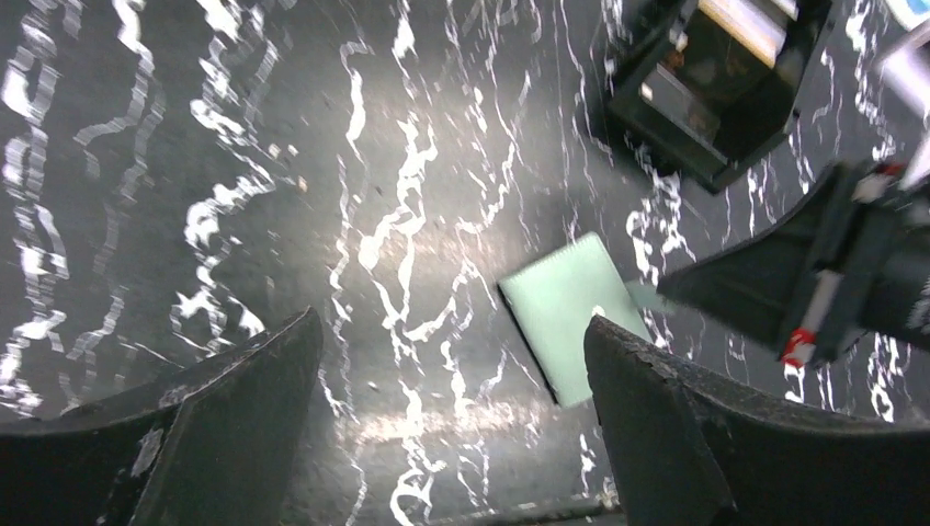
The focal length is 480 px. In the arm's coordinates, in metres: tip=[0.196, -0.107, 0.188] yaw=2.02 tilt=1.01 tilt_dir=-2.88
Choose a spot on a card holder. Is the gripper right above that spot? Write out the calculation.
Card holder: pixel (558, 307)
Spot straight below the gripper: (374, 321)
Error right in the image ≈ 0.137 m
Error up in the image ≈ 0.012 m
Image right, in the arm's axes = (cos(yaw), sin(yaw)) = (cos(2.02), sin(2.02)) = (-0.434, 0.901)
Image up, in the arm's axes = (-sin(yaw), cos(yaw)) = (-0.901, -0.434)
Move = error right × image right + error up × image up = 0.137 × (-0.434, 0.901) + 0.012 × (-0.901, -0.434) = (-0.070, 0.118) m
Target = tip + move = (0.196, -0.107) + (-0.070, 0.118) = (0.126, 0.011) m
Length of the move = √((-0.070)² + 0.118²) = 0.137 m
Lined up (within 0.02 m)? 0.137 ≥ 0.02, so no
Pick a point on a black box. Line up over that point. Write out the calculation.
Black box: pixel (713, 99)
Spot straight below the gripper: (374, 321)
Error right in the image ≈ 0.287 m
Error up in the image ≈ 0.195 m
Image right, in the arm's axes = (cos(yaw), sin(yaw)) = (cos(2.02), sin(2.02)) = (-0.434, 0.901)
Image up, in the arm's axes = (-sin(yaw), cos(yaw)) = (-0.901, -0.434)
Move = error right × image right + error up × image up = 0.287 × (-0.434, 0.901) + 0.195 × (-0.901, -0.434) = (-0.300, 0.174) m
Target = tip + move = (0.196, -0.107) + (-0.300, 0.174) = (-0.104, 0.067) m
Length of the move = √((-0.300)² + 0.174²) = 0.347 m
Lined up before the move (within 0.02 m)? 0.347 ≥ 0.02, so no
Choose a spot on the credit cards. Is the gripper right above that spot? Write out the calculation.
Credit cards: pixel (748, 24)
Spot straight below the gripper: (374, 321)
Error right in the image ≈ 0.287 m
Error up in the image ≈ 0.240 m
Image right, in the arm's axes = (cos(yaw), sin(yaw)) = (cos(2.02), sin(2.02)) = (-0.434, 0.901)
Image up, in the arm's axes = (-sin(yaw), cos(yaw)) = (-0.901, -0.434)
Move = error right × image right + error up × image up = 0.287 × (-0.434, 0.901) + 0.240 × (-0.901, -0.434) = (-0.341, 0.154) m
Target = tip + move = (0.196, -0.107) + (-0.341, 0.154) = (-0.145, 0.047) m
Length of the move = √((-0.341)² + 0.154²) = 0.374 m
Lined up (within 0.02 m)? 0.374 ≥ 0.02, so no
